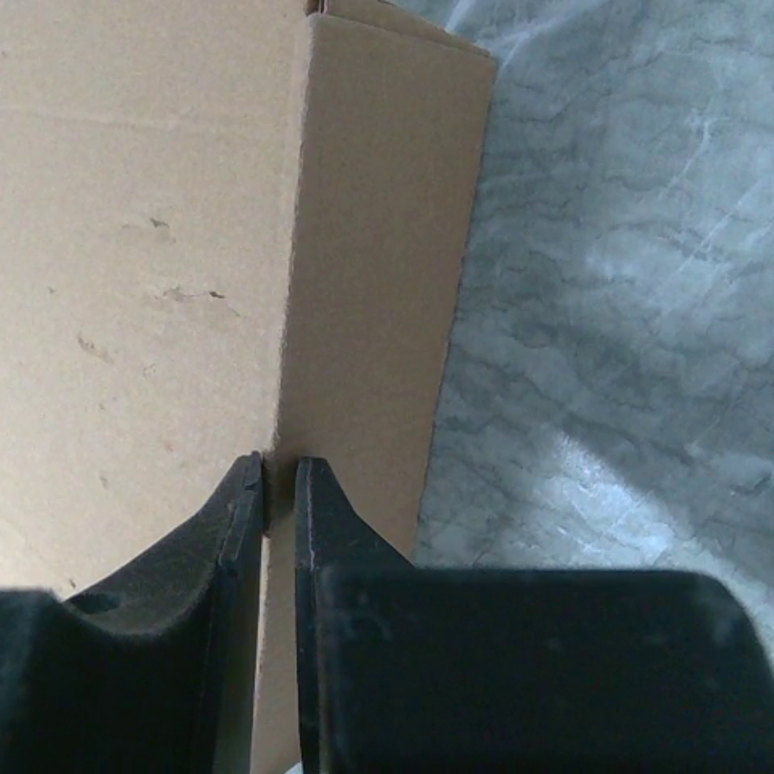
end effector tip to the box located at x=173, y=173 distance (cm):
6.9
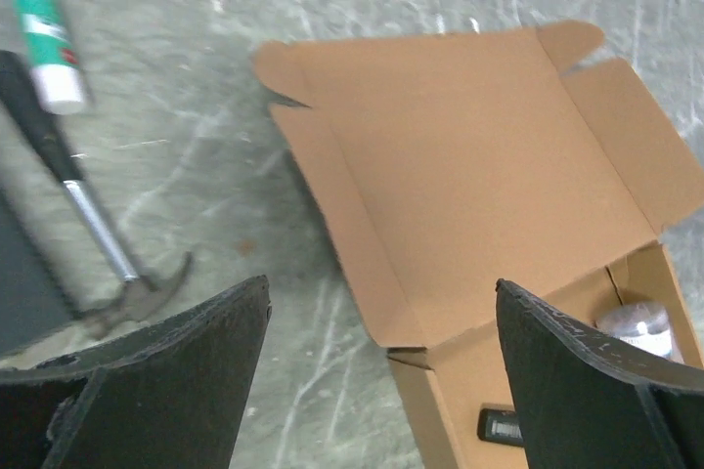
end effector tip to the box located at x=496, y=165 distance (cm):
21.5
